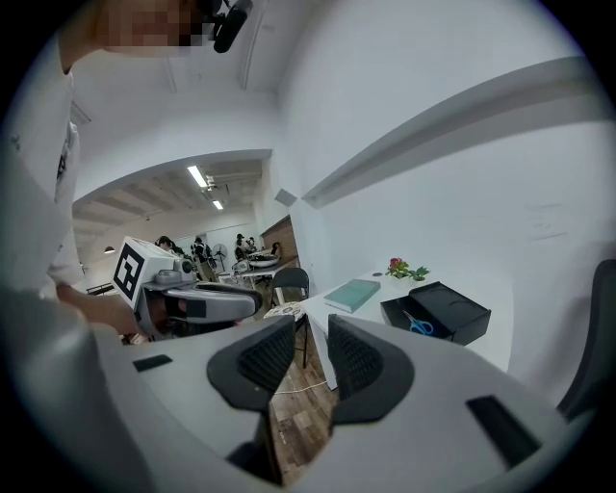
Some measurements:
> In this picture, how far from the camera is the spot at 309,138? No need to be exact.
The depth is 1.1 metres.
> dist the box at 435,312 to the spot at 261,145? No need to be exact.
roughly 1.9 metres
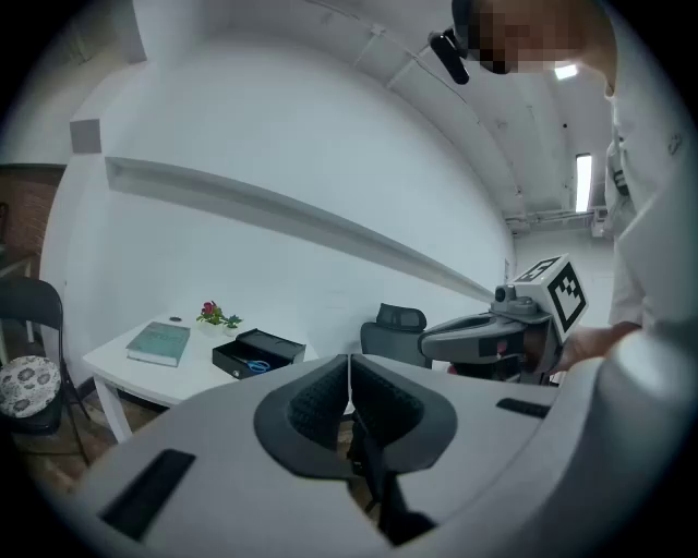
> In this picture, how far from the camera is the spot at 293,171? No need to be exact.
The depth is 0.7 metres.
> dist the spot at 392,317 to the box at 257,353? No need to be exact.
roughly 0.8 metres
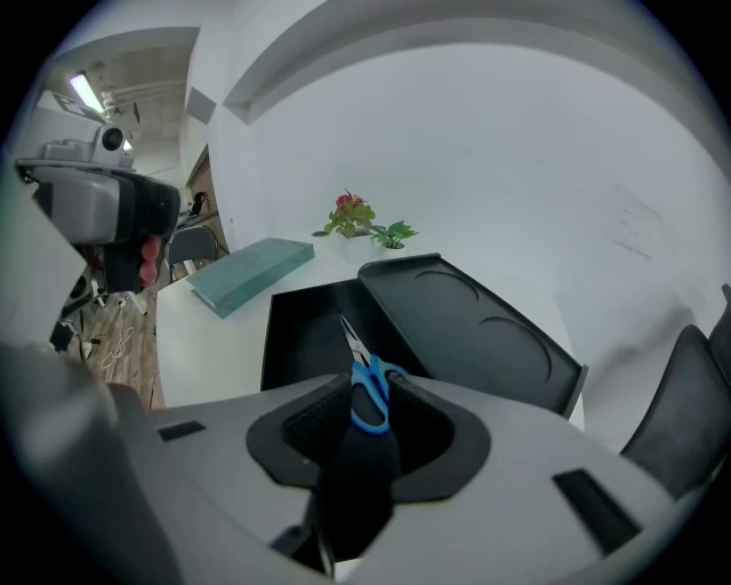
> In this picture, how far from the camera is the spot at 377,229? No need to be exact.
The depth is 0.4 metres.
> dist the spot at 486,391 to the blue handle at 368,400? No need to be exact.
roughly 0.1 metres
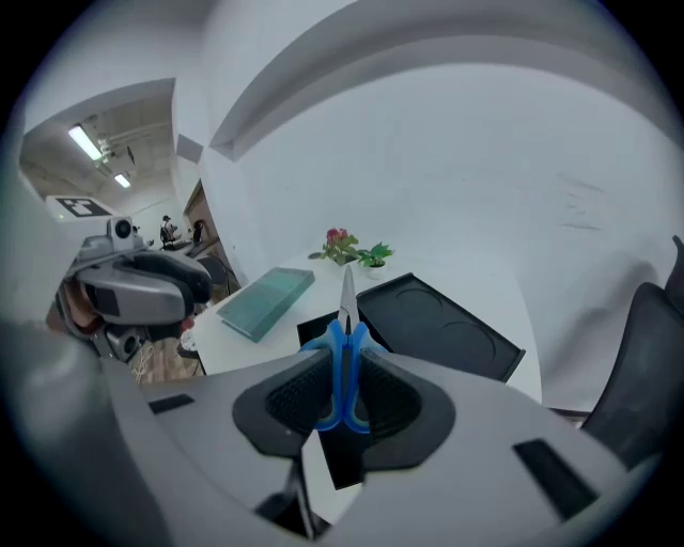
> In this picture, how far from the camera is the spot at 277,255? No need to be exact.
The depth is 1.1 metres.
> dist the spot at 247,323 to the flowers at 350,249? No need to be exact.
roughly 0.3 metres
